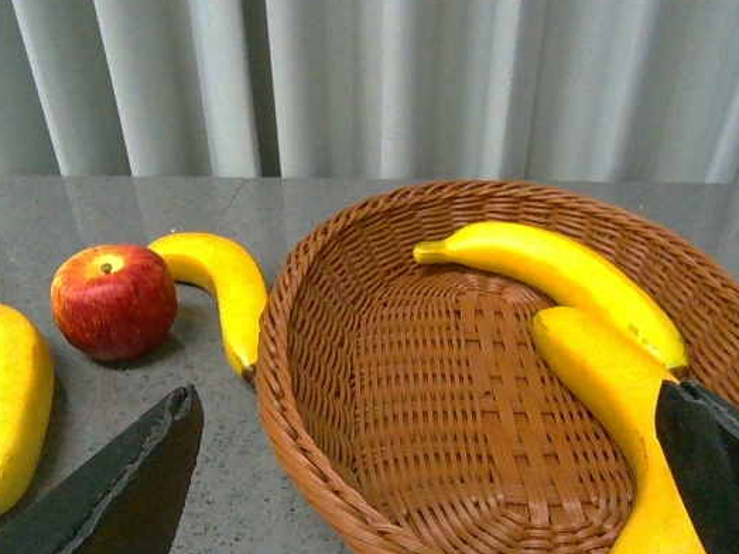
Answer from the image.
The range from the camera to the point at (321,3) is 57 centimeters.
Depth-wise, the point at (496,313) exceeds the point at (270,324) by 10 centimeters.
From the viewpoint of this photo, the point at (341,144) is 66 centimeters away.
The distance between the lens and the point at (426,132) is 65 centimeters.
In the comparison between the point at (3,382) and the point at (643,457), the closer to the camera is the point at (643,457).
The point at (341,144) lies at a distance from the point at (496,313) of about 35 centimeters.
